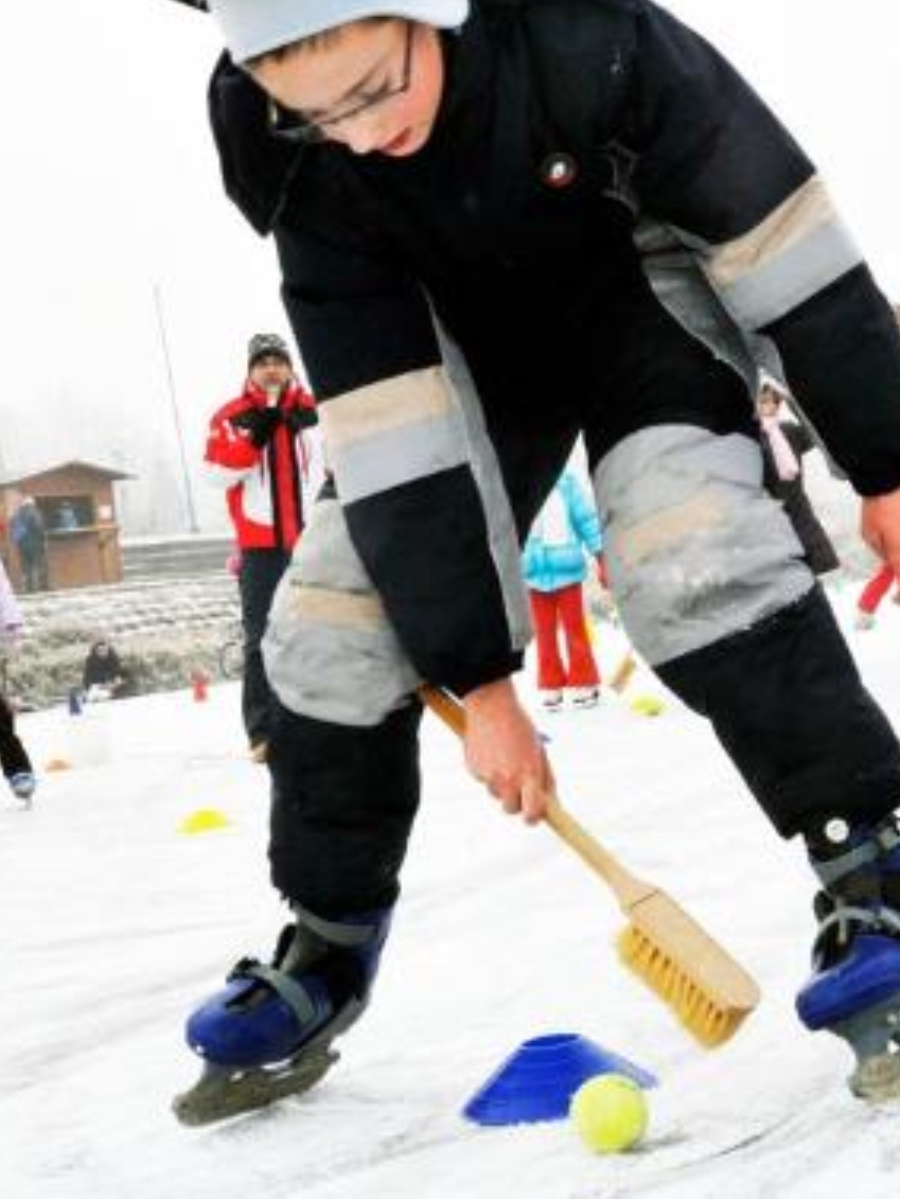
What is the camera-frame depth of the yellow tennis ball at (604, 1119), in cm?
196.7
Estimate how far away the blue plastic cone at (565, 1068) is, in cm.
216.8
